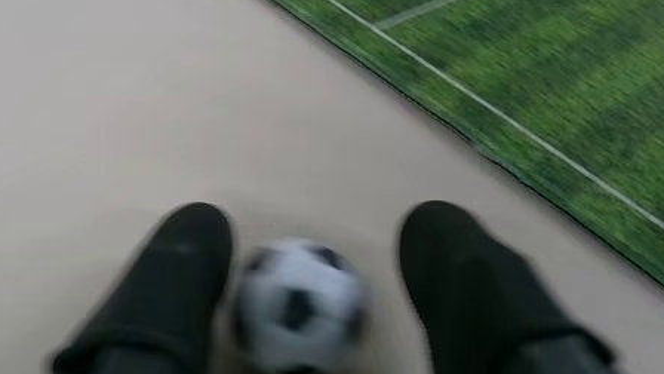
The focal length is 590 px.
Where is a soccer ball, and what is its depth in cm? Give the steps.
Position in the image: (300, 316)
Endpoints: (237, 294), (364, 325)
Apparent span = sqrt((364 - 237)^2 + (325 - 294)^2) = 131 px
True span ≈ 2.2 cm
Distance from the camera = focal length * true span / apparent span = 590 * 2.2 / 131 = 9.9 cm
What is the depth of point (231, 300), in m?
0.106
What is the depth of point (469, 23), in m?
0.176
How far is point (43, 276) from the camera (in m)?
0.106
